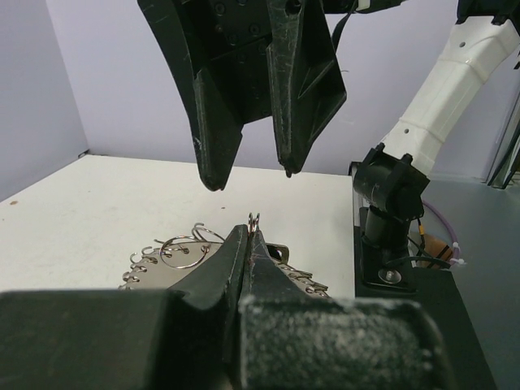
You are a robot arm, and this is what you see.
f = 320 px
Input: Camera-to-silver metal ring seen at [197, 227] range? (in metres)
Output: 0.56
